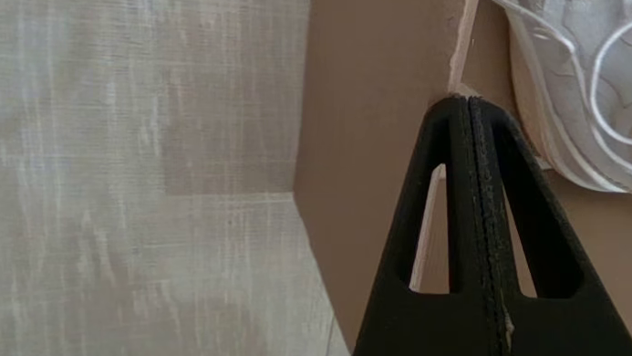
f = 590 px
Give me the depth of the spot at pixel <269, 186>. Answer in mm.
267

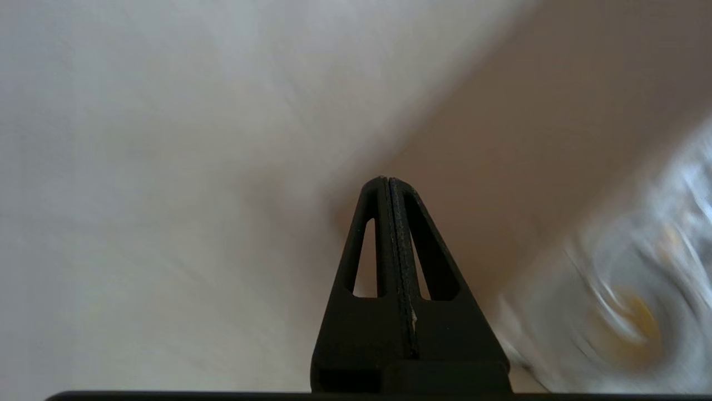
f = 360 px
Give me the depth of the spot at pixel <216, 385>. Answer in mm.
237

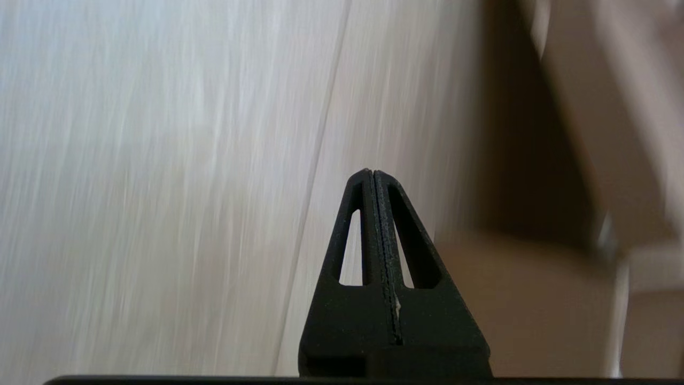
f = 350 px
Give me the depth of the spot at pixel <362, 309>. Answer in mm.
77

